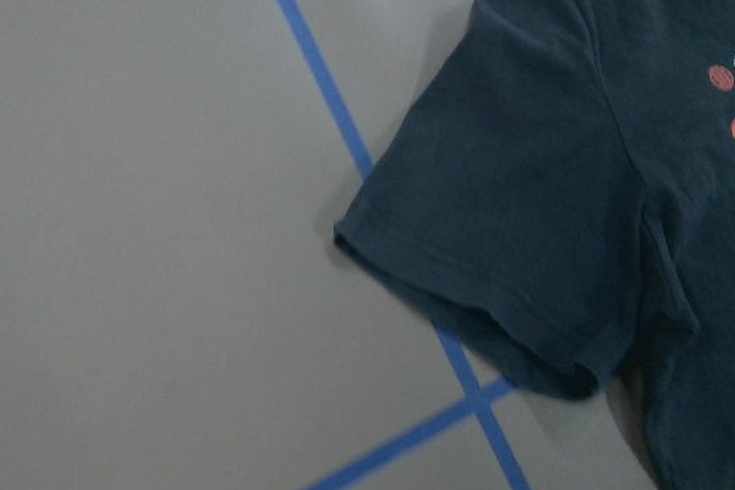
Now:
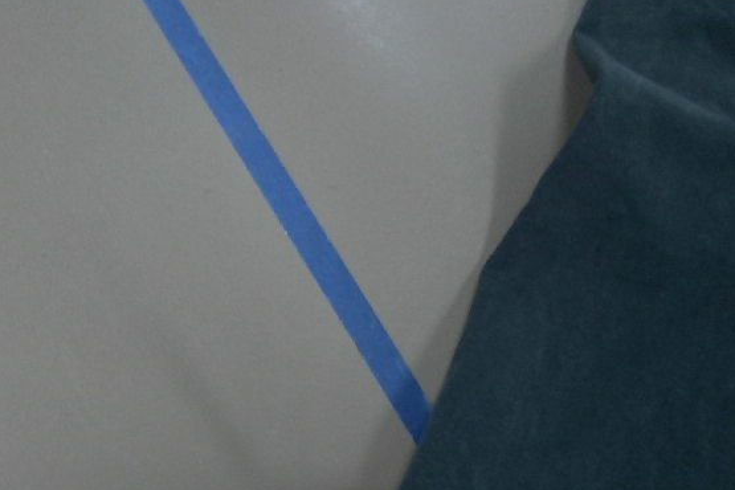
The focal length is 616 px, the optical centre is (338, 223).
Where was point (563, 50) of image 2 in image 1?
[469, 4]
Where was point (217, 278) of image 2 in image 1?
[277, 89]
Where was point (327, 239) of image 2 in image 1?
[333, 79]
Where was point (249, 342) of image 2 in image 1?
[289, 121]
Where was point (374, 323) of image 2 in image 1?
[351, 122]
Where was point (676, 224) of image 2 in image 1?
[513, 97]
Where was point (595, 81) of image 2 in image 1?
[482, 20]
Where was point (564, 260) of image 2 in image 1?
[452, 106]
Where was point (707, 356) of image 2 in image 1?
[519, 163]
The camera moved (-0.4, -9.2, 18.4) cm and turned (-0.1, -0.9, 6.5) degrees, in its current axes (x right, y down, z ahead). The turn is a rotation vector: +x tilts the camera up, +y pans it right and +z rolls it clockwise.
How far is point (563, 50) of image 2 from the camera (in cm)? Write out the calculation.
Same point in image 1: (469, 4)
Lens distortion: small
With the camera's turn undone = (469, 4) rotated by (0.1, 0.9, -6.5) degrees = (453, -12)
Parallax in x = 453 - 563 = -110 px
Pixels from centre = 453 - 338 = 115 px
Depth = (focal length * move right - pixels from centre * move ahead) / parallax = (616 * (-0.4) - 115 * 18.4) / (-110) = (-246.4 - 2116) / (-110) = -2362.4 / (-110) = 21.5 cm
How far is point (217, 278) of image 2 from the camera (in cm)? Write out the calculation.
Same point in image 1: (277, 89)
Lens distortion: small
With the camera's turn undone = (277, 89) rotated by (0.1, 0.9, -6.5) degrees = (272, 95)
Parallax in y = 95 - 278 = -183 px
Pixels from centre = 95 - 223 = -128 px
Depth = (focal length * move down - pixels from centre * move ahead) / parallax = (616 * (-9.2) - (-128) * 18.4) / (-183) = (-5667.2 - (-2355.2)) / (-183) = -3312 / (-183) = 18.1 cm
